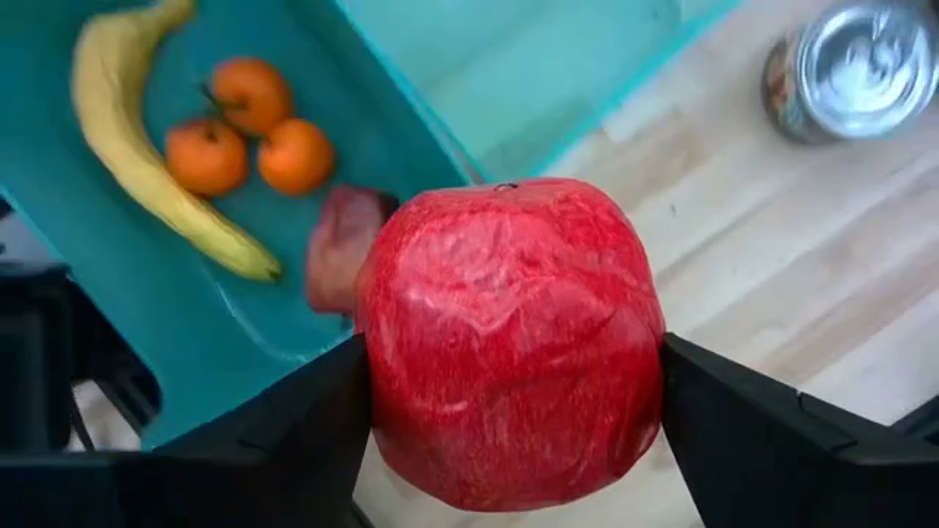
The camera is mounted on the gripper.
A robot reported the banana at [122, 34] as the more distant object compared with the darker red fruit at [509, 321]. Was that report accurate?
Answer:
yes
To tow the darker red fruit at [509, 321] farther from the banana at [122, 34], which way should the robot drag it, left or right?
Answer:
right
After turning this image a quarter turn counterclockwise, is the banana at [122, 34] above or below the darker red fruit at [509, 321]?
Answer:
below
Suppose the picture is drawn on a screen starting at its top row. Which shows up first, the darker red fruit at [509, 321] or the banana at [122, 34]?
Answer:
the banana
